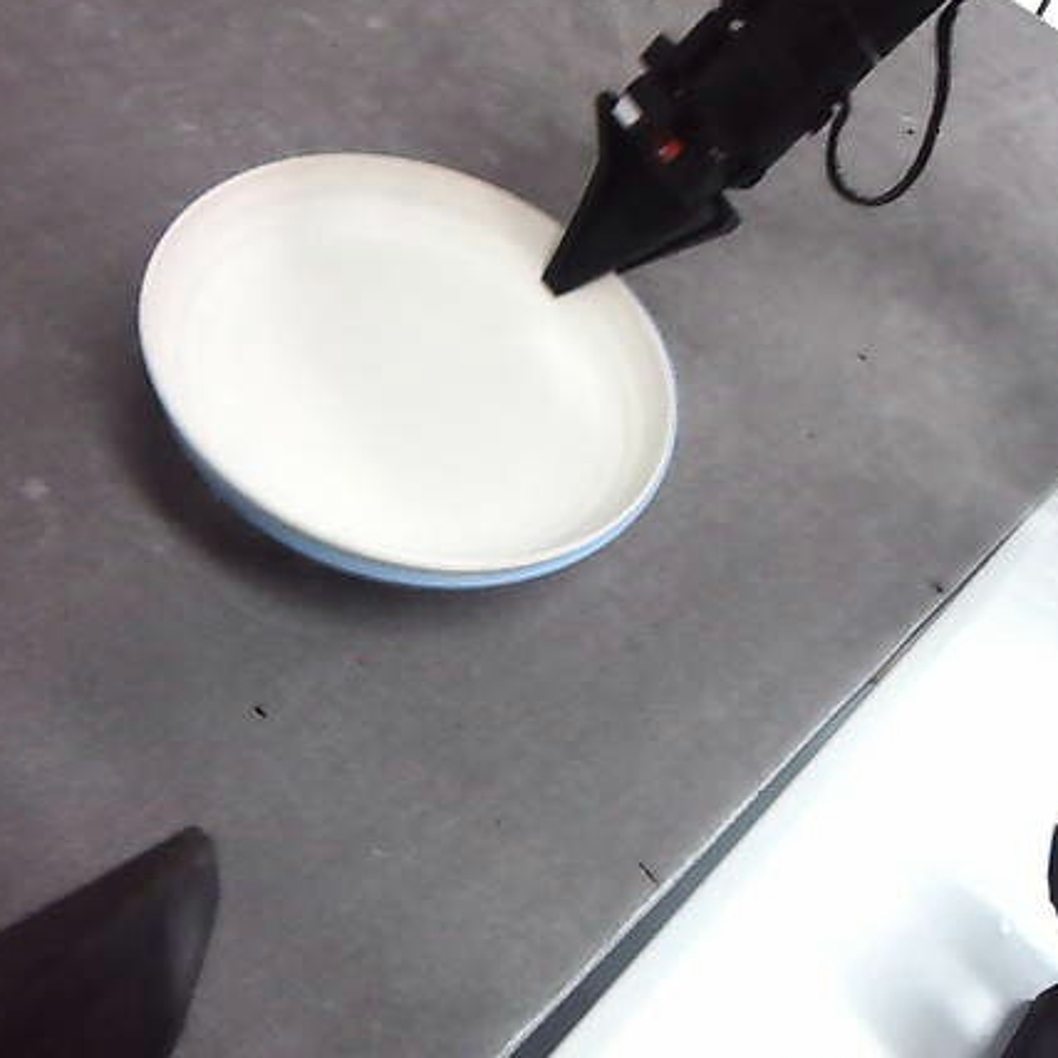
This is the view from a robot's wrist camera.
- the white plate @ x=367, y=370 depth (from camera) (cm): 49.2
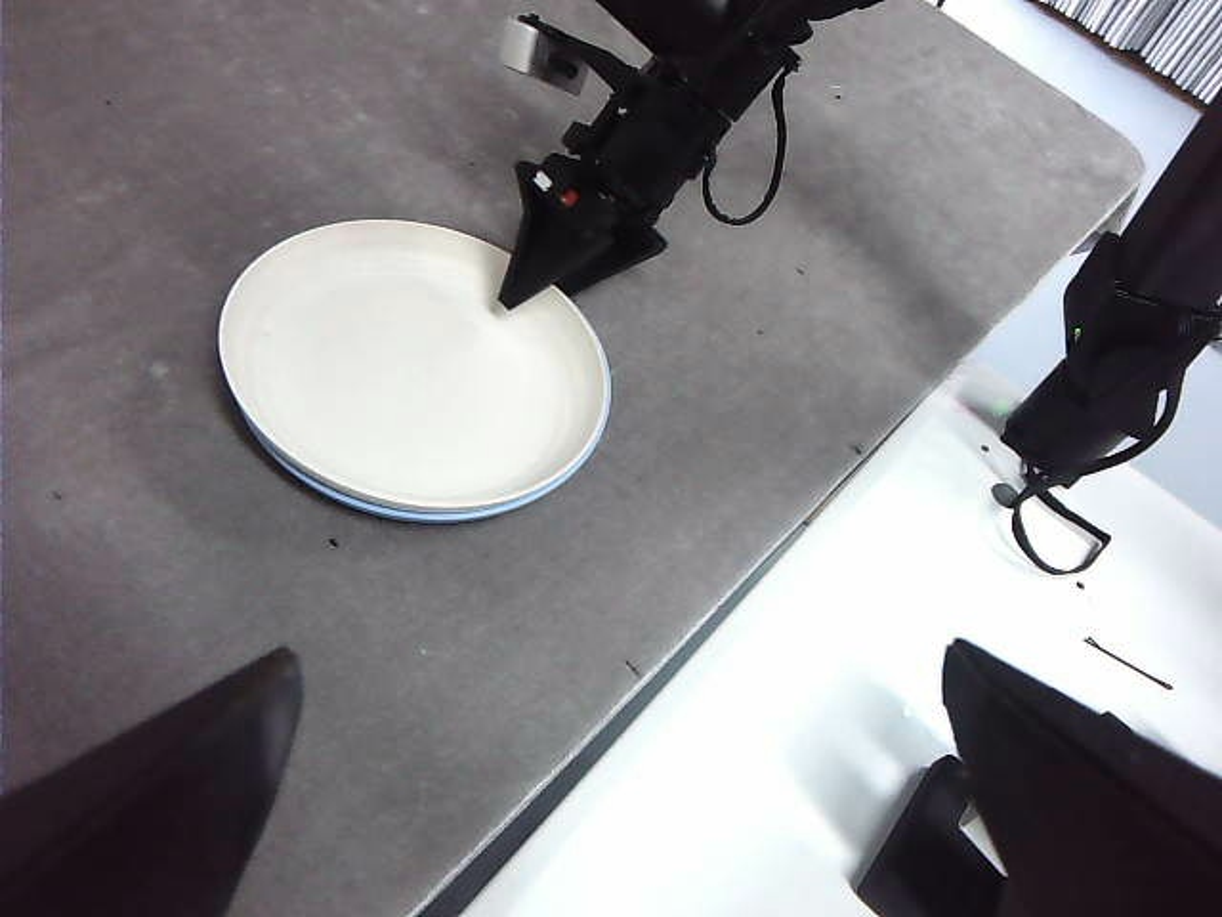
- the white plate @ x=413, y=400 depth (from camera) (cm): 47.9
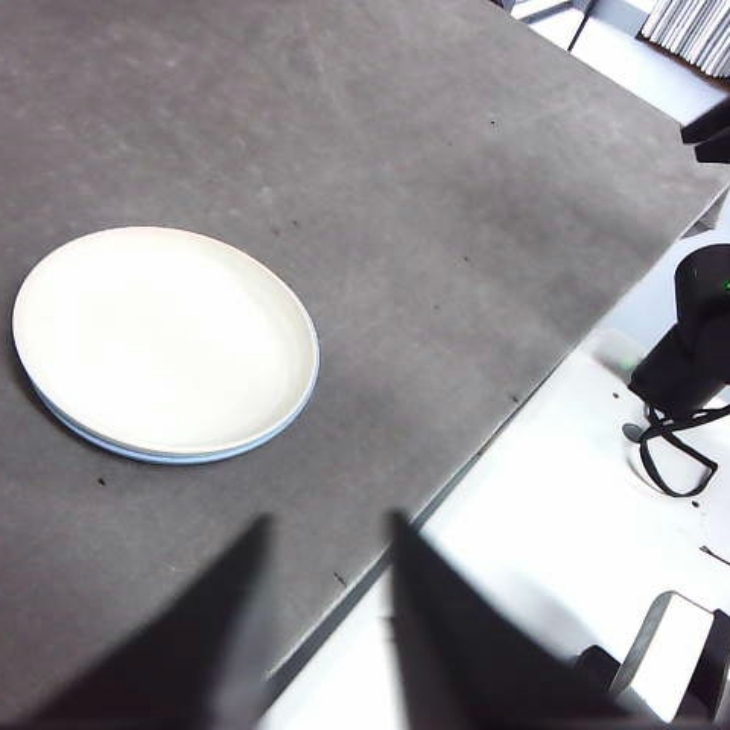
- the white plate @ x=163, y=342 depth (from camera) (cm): 49.9
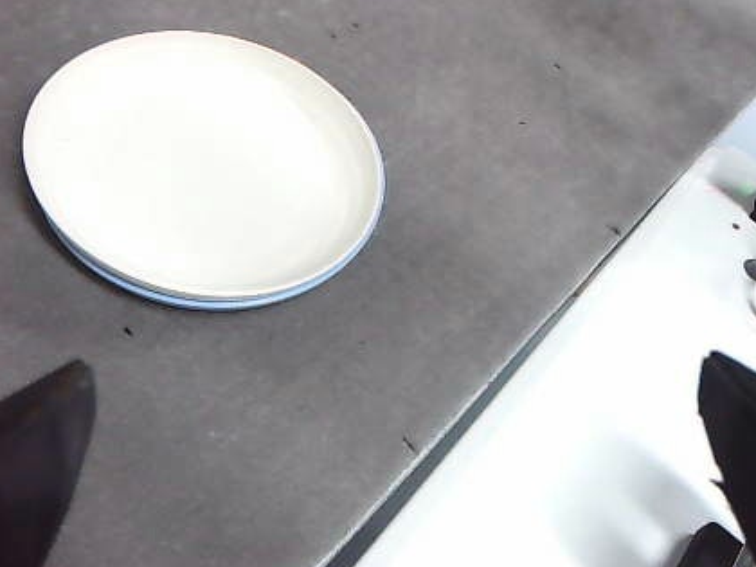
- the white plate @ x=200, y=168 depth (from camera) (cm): 50.0
